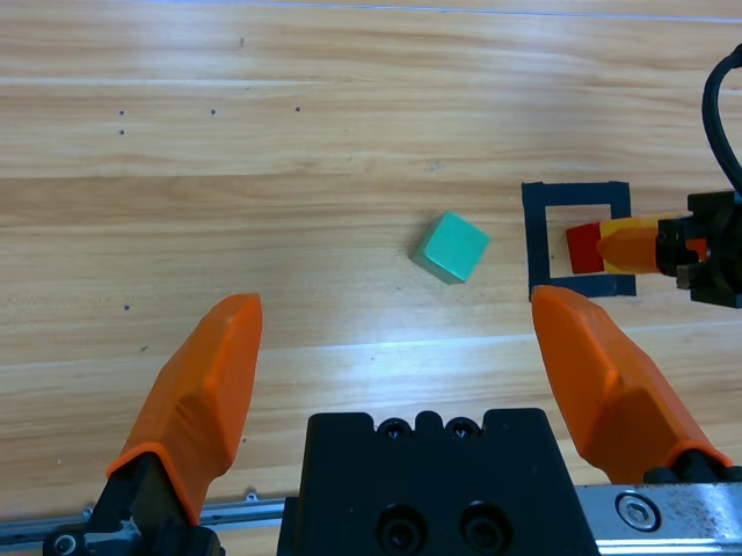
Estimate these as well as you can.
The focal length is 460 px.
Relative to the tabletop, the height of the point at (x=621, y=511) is 31 cm.
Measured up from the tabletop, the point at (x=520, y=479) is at 30 cm.
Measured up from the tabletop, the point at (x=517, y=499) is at 31 cm.
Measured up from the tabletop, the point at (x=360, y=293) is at 0 cm.
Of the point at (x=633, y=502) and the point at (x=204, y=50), the point at (x=204, y=50) is lower.
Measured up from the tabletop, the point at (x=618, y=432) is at 28 cm.
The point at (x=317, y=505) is 30 cm above the tabletop.
